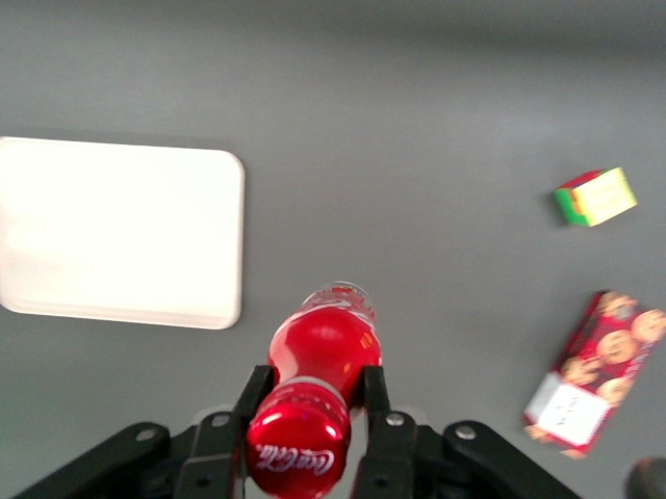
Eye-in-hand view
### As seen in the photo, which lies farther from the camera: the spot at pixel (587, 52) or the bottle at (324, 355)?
My answer is the spot at pixel (587, 52).

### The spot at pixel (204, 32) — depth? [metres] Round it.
0.56 m.

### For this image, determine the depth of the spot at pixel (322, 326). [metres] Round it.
0.17 m from the camera.

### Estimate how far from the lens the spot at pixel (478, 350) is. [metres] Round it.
Maybe 0.61 m.

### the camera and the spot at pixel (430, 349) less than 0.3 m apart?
nope

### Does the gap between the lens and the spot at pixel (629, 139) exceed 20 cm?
yep

